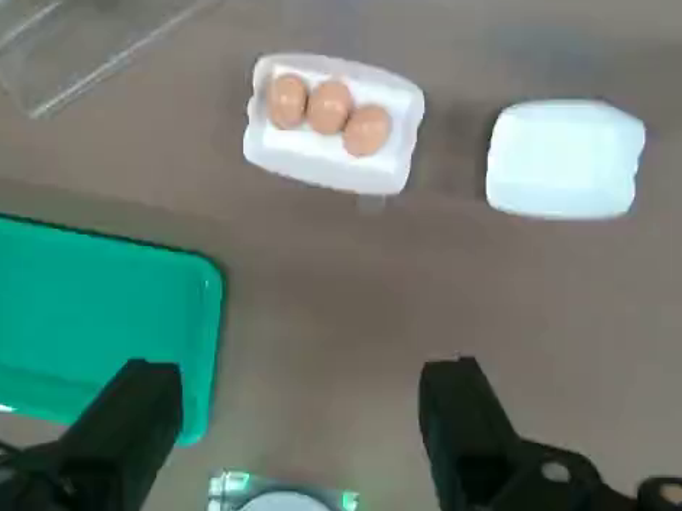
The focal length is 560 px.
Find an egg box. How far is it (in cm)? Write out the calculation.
Location: (312, 158)
Edges: (248, 106), (417, 140)
Apparent span = √((417 − 248)² + (140 − 106)²) = 172 px
Actual span ≈ 17.8 cm
Distance from the camera = focal length × actual span ÷ apparent span = 560 × 17.8 ÷ 172 = 58.0 cm
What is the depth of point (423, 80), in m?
0.57
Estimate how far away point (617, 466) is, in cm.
69.3
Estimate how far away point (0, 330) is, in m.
0.70
